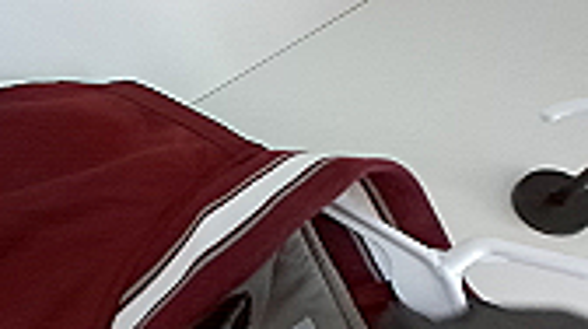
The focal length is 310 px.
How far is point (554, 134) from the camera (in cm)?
22.5
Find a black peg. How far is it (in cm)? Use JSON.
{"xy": [551, 190], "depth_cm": 20.2}
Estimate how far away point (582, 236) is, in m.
0.19
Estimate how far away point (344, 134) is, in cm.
25.6
